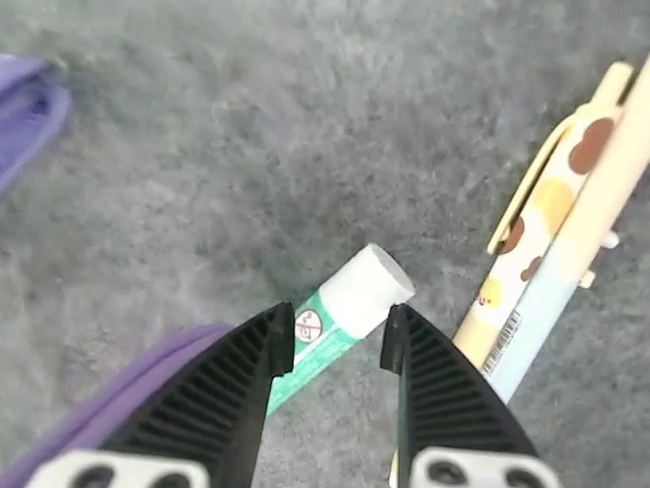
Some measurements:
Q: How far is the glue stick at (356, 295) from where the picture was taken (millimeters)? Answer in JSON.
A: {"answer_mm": 130}
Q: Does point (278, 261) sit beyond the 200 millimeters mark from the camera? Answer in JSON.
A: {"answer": false}
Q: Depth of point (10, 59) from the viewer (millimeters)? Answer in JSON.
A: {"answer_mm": 141}
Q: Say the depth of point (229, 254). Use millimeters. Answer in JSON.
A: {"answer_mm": 149}
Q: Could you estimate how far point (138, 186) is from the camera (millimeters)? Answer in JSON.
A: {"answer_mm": 147}
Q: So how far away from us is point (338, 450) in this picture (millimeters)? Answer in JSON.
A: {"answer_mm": 156}
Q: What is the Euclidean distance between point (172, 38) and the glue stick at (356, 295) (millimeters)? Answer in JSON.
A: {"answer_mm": 94}
